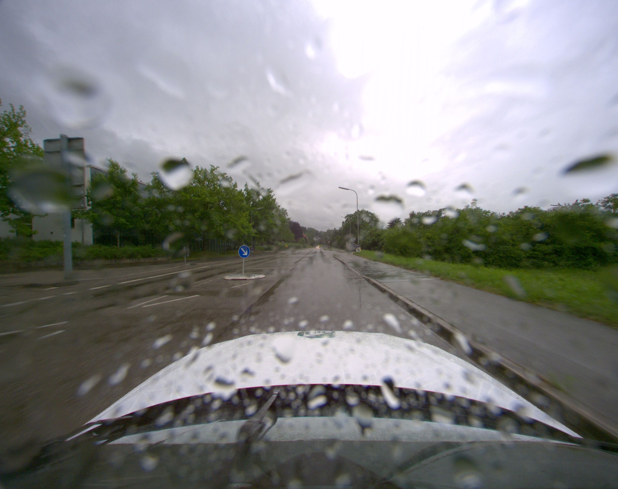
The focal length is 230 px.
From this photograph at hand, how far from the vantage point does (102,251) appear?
2044 cm

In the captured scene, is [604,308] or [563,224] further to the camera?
[563,224]

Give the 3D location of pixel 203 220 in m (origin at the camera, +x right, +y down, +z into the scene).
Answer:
(-15.05, -3.06, 31.79)

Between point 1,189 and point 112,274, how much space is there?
19.6 m

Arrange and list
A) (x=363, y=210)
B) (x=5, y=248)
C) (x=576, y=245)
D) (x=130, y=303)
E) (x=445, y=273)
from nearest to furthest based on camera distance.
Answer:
(x=130, y=303)
(x=445, y=273)
(x=5, y=248)
(x=576, y=245)
(x=363, y=210)

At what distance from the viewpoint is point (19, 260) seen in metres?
17.9

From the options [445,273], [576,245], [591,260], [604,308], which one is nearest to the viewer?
[604,308]

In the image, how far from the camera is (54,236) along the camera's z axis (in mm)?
24039

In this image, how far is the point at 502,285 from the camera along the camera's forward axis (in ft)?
19.6

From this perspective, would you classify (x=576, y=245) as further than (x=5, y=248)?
Yes

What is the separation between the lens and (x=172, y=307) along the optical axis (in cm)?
573

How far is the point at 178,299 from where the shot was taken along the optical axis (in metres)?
6.62

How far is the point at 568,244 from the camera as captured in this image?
24.2m

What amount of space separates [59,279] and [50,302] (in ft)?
16.6

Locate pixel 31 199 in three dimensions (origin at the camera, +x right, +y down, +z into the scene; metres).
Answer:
(-24.77, -3.79, 20.32)

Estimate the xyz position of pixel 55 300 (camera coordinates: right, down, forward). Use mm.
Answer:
(-7418, 1612, 6646)

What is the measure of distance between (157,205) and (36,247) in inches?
389

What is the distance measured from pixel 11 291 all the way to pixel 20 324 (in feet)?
18.5

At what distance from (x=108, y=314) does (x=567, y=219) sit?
3730 cm

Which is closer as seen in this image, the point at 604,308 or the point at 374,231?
the point at 604,308

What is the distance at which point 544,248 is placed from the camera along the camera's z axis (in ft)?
78.3

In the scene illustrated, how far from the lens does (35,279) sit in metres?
10.2

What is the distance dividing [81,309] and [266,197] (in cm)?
4776
